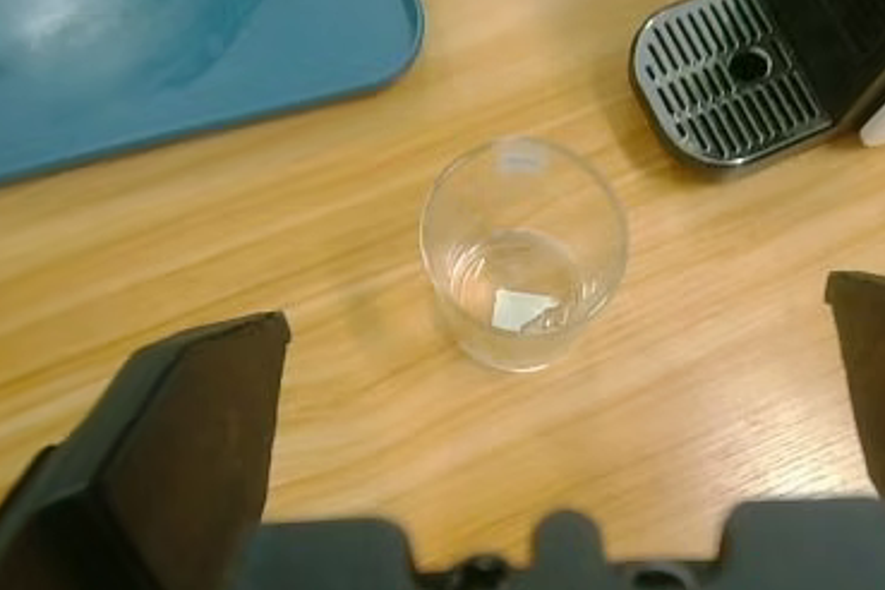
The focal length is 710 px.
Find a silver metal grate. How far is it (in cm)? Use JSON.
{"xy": [725, 92], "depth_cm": 32.5}
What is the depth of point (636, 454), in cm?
31.2
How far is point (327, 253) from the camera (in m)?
0.32
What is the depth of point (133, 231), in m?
0.31
